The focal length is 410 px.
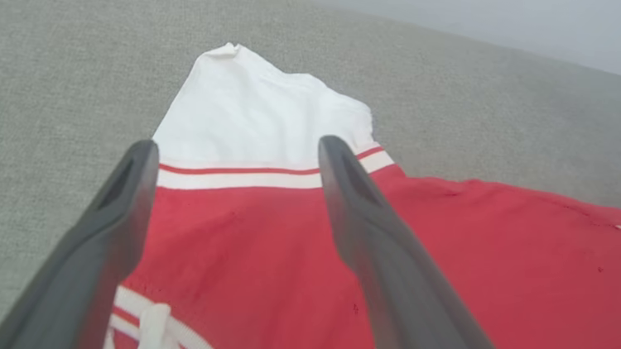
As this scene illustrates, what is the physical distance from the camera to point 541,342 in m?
0.273

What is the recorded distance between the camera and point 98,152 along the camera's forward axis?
0.755 feet

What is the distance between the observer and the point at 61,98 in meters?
0.239

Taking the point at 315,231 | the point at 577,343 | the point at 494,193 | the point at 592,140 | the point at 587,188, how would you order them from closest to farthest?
the point at 315,231 < the point at 577,343 < the point at 494,193 < the point at 587,188 < the point at 592,140

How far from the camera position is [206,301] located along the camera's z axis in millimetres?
212

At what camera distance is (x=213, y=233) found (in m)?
0.228

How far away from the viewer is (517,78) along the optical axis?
0.439 meters

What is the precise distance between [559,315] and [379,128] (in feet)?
0.543

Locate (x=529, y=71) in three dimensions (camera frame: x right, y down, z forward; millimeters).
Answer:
(238, -114, 460)

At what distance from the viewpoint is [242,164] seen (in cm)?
25.3

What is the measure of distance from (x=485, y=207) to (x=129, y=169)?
10.91 inches

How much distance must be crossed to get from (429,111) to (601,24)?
1.767 ft

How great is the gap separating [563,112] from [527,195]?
15.0cm

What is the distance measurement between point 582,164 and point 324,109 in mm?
245

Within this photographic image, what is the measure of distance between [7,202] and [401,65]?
0.327 meters

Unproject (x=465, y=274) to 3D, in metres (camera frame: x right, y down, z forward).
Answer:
(0.096, 0.062, 0.276)

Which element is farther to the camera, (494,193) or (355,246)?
(494,193)

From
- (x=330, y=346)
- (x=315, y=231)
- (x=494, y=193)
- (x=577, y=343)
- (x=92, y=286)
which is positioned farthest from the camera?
(x=494, y=193)

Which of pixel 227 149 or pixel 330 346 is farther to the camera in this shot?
pixel 227 149

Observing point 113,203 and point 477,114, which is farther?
point 477,114

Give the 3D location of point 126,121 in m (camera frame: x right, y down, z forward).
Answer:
(-0.119, -0.034, 0.247)

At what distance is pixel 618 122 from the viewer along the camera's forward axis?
0.455m

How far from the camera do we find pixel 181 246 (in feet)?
0.711
